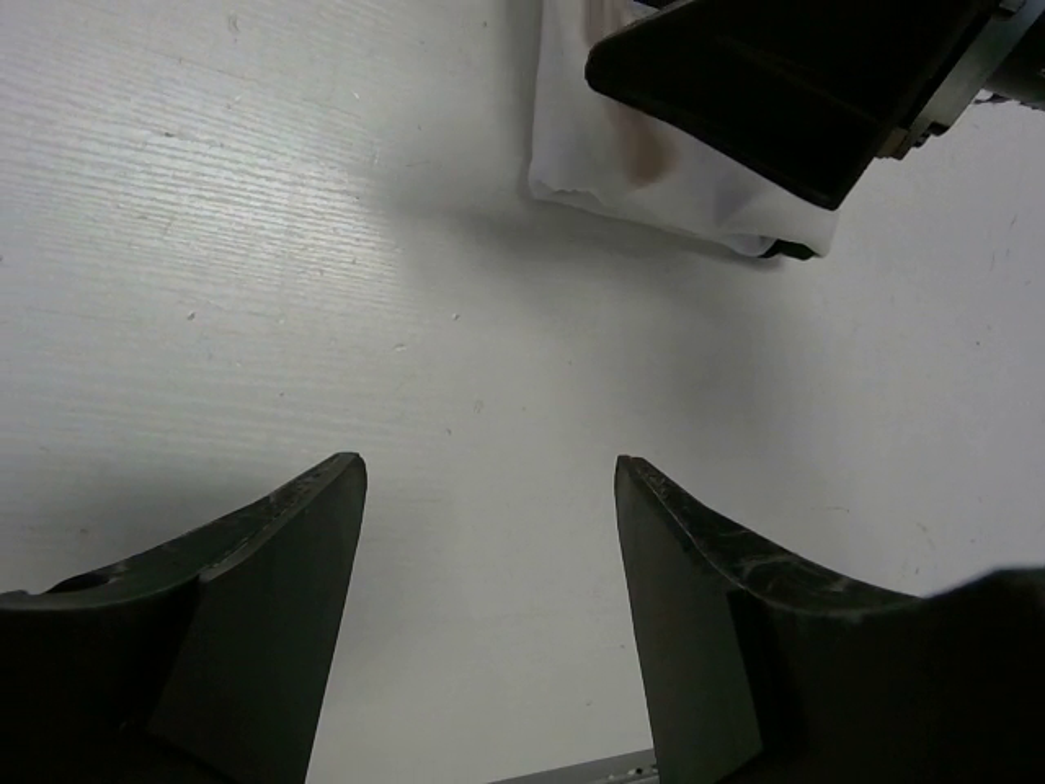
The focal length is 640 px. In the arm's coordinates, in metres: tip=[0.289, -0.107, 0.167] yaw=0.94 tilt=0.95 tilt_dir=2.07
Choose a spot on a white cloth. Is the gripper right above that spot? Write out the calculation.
White cloth: at (608, 159)
Going straight down, the gripper lands at: (322, 417)
Gap right in the picture ≈ 0.125 m
Gap up in the picture ≈ 0.119 m
Picture right, in the arm's axes = (cos(yaw), sin(yaw)) = (cos(0.94), sin(0.94)) = (0.590, 0.808)
Picture up, in the arm's axes = (-sin(yaw), cos(yaw)) = (-0.808, 0.590)
Move = gap right × picture right + gap up × picture up = 0.125 × (0.590, 0.808) + 0.119 × (-0.808, 0.590) = (-0.022, 0.171) m
New position = tip + move = (0.289, -0.107) + (-0.022, 0.171) = (0.267, 0.064) m
Length of the move = √((-0.022)² + 0.171²) = 0.172 m
Lined up (within 0.02 m)? 0.172 ≥ 0.02, so no
